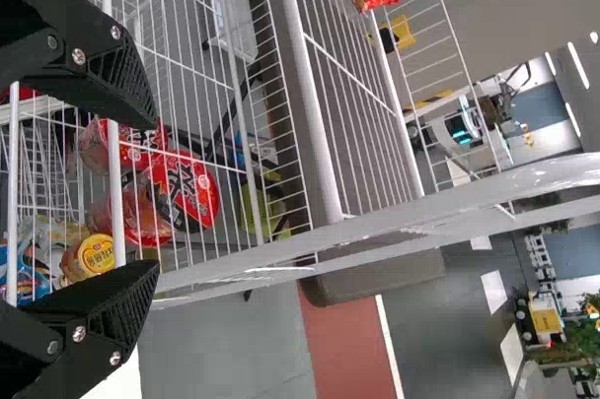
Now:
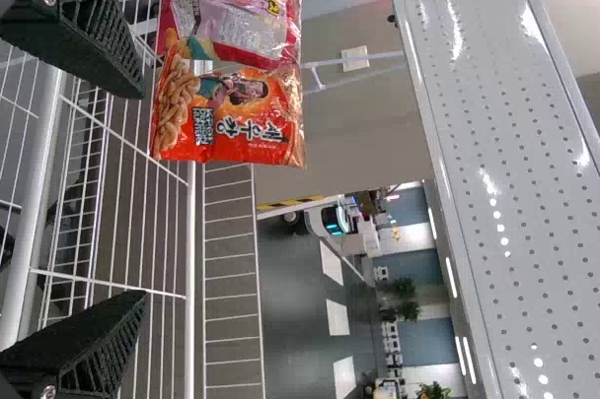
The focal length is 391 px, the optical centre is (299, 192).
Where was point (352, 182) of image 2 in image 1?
[484, 67]
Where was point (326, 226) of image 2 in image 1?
[452, 135]
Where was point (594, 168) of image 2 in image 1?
out of view
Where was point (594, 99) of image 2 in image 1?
out of view
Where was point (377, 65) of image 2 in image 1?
out of view
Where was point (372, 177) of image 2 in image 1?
[507, 55]
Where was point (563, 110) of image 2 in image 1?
out of view
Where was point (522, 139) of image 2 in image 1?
out of view
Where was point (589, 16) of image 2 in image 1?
out of view
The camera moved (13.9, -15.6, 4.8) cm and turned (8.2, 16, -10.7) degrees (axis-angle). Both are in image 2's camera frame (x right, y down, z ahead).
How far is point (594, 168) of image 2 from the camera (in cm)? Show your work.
Same point in image 1: out of view, so can't triangulate
Depth by eye ≈ 44.7 cm
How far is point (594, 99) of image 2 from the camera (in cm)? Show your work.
Same point in image 1: out of view, so can't triangulate
Depth by eye ≈ 163.1 cm
